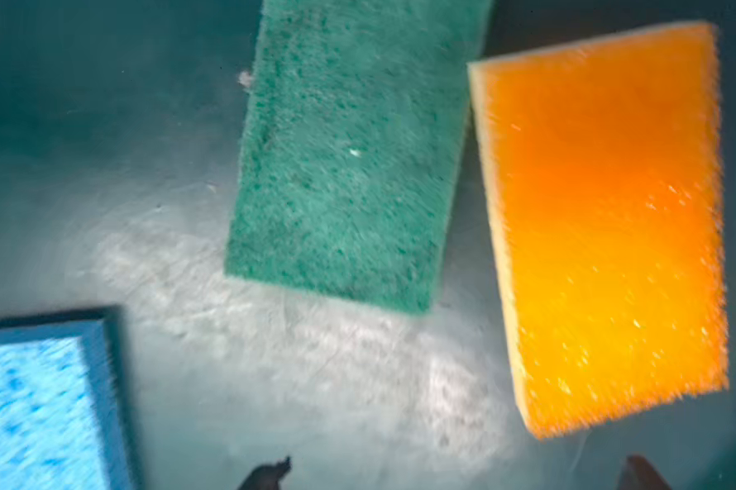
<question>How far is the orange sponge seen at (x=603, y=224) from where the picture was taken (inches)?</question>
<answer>6.9 in</answer>
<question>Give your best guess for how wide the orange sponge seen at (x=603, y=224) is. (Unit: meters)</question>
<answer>0.074 m</answer>
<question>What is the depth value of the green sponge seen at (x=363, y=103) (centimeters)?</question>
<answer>17.5 cm</answer>
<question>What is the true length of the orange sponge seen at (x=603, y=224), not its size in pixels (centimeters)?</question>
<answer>11.5 cm</answer>
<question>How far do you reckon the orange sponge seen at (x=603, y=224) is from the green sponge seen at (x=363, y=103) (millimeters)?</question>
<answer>83 mm</answer>
